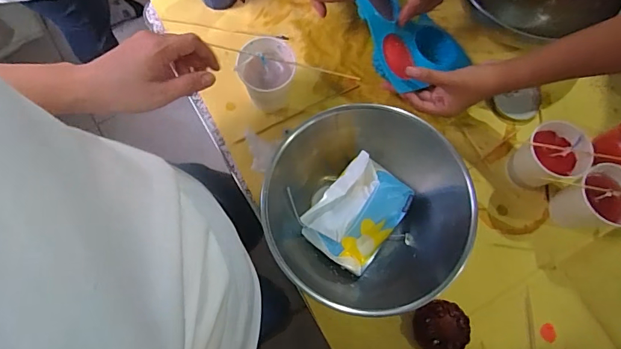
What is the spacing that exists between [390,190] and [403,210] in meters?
0.03

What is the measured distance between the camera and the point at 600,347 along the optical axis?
51.3cm

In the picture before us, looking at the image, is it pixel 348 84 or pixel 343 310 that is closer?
pixel 343 310

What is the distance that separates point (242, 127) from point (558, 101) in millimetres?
452

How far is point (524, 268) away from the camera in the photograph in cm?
53.7

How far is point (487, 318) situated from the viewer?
51.8cm

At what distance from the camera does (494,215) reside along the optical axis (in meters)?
0.56

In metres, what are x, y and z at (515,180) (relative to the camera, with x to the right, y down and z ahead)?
(0.276, 0.008, 0.570)

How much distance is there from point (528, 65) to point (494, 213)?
190 mm

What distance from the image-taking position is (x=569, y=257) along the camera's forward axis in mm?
540

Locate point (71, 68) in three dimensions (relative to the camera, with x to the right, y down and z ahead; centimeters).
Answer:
(-22.9, -10.1, 40.7)

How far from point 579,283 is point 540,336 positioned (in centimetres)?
8.3

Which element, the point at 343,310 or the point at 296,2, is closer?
the point at 343,310

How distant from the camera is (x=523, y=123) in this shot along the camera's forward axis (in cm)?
59.4

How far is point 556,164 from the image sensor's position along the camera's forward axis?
514 millimetres

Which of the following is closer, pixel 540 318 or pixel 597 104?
pixel 540 318

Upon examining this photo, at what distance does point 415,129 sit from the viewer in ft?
1.64

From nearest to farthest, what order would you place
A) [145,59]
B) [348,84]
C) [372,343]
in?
[145,59]
[372,343]
[348,84]

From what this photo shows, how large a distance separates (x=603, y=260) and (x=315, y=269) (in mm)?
364

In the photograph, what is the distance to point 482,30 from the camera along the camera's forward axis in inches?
24.95

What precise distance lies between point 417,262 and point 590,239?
236mm

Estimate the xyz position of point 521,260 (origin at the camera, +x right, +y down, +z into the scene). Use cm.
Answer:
(26.8, 11.0, 54.0)

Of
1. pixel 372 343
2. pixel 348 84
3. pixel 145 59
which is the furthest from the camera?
pixel 348 84
